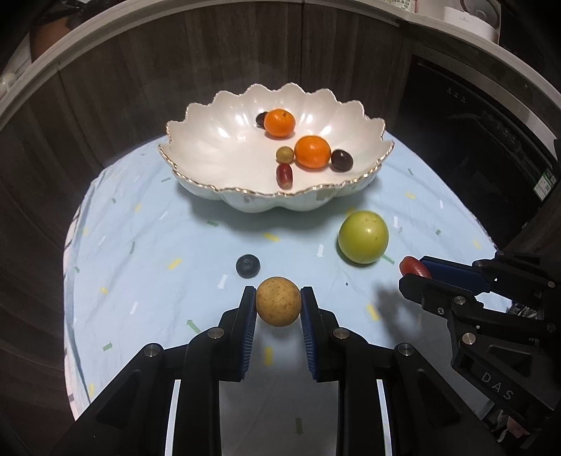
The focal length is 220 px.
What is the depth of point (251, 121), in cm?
31.9
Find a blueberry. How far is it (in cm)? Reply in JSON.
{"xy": [248, 265], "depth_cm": 18.7}
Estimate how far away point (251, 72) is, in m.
0.413
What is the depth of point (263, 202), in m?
0.172
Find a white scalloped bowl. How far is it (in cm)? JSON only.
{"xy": [217, 152], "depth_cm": 28.5}
